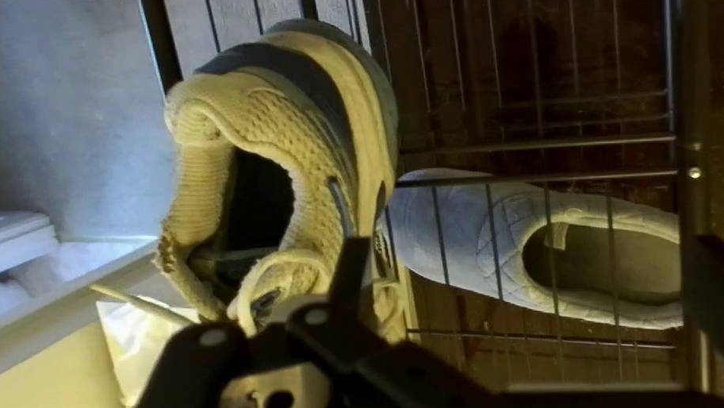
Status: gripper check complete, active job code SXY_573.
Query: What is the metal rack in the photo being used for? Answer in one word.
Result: Storage
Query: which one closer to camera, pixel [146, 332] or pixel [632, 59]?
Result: Pixel [632, 59].
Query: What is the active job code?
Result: The active job code is SXY_573.
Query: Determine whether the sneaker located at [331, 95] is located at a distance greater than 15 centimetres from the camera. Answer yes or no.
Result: Yes.
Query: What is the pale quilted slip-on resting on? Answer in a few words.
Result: A dark wire rack
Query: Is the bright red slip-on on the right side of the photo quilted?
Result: The slip-on on the right is quilted, but it is pale grey or white rather than bright red.
